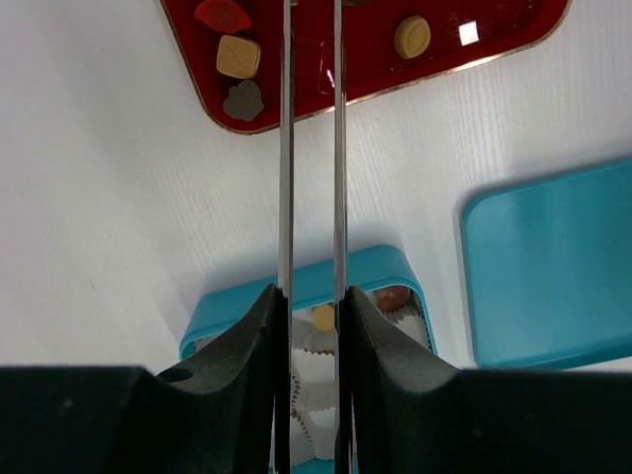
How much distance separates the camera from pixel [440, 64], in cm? approx. 27.4 centimeters
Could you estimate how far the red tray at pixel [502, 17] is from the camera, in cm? approx. 27.0 centimeters
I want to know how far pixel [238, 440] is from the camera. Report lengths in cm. approx. 6.2 centimeters
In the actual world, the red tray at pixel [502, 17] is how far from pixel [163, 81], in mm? approx. 229 millimeters
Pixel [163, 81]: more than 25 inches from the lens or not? no
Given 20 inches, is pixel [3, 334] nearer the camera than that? yes
